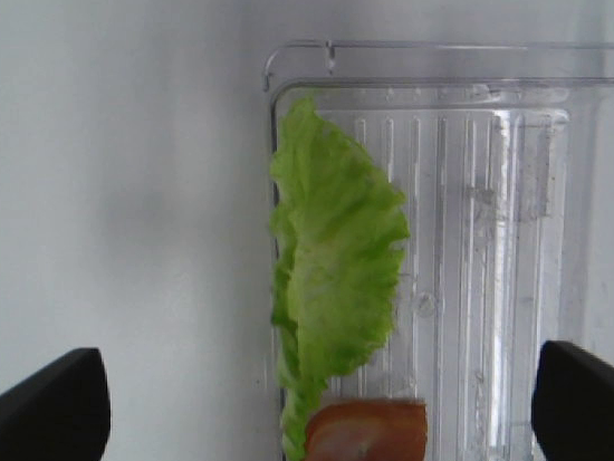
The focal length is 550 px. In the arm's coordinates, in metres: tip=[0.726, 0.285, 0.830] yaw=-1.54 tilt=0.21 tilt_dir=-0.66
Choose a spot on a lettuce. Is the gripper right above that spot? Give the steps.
Lettuce: pixel (338, 221)
Going straight down, the gripper lands at: (280, 266)
Gap right in the image ≈ 0.022 m
Gap up in the image ≈ 0.019 m
Image right, in the arm's axes = (cos(yaw), sin(yaw)) = (cos(-1.54), sin(-1.54)) = (0.031, -1.000)
Image up, in the arm's axes = (-sin(yaw), cos(yaw)) = (1.000, 0.031)
Move = gap right × image right + gap up × image up = 0.022 × (0.031, -1.000) + 0.019 × (1.000, 0.031) = (0.020, -0.021) m
Goal = tip + move = (0.726, 0.285) + (0.020, -0.021) = (0.746, 0.264) m
Length of the move = √(0.020² + (-0.021)²) = 0.029 m
Lined up (within 0.02 m)? 0.029 ≥ 0.02, so no
